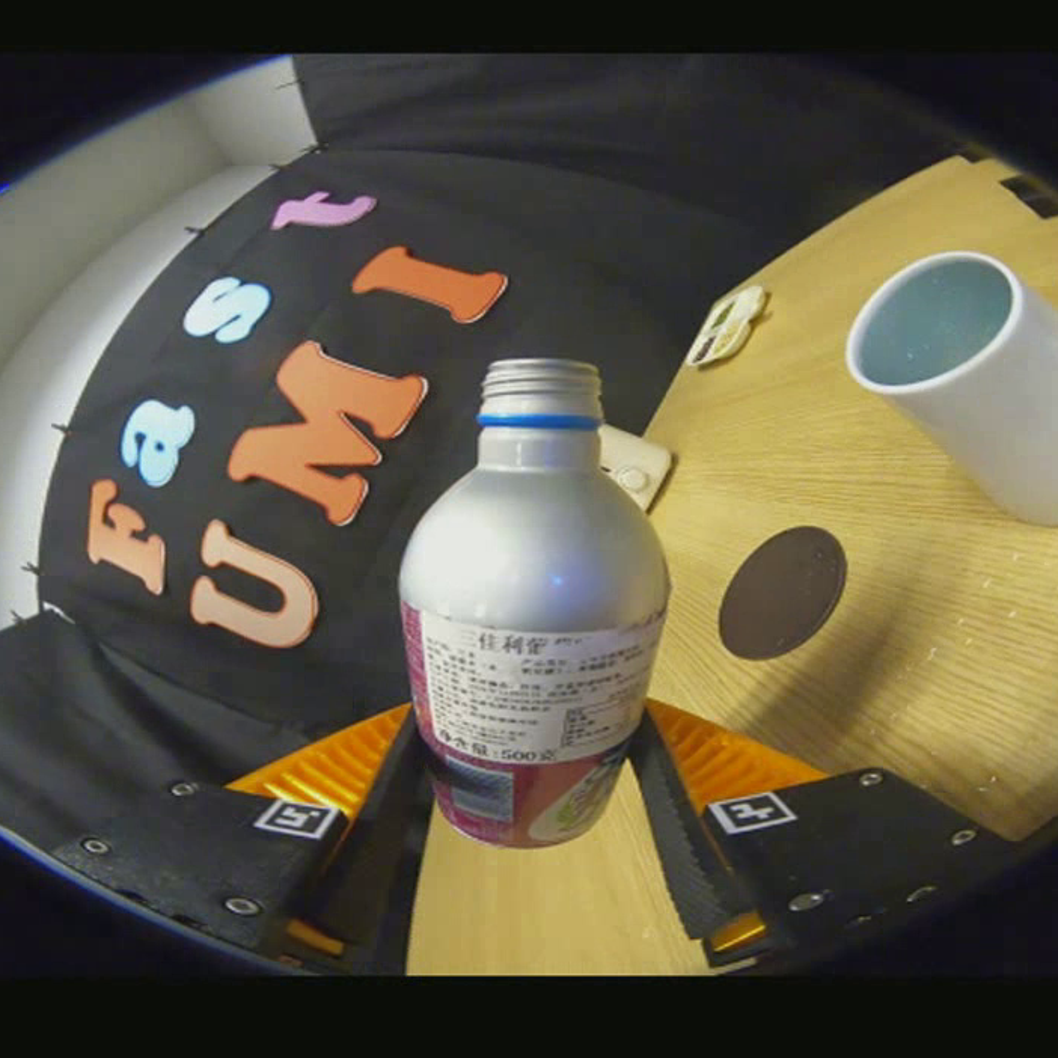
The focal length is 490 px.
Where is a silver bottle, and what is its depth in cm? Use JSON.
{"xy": [534, 580], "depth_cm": 9.1}
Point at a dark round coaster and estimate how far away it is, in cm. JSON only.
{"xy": [788, 615], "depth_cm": 21.4}
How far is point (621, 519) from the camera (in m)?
0.100
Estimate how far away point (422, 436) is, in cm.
84.0
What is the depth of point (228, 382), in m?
0.797
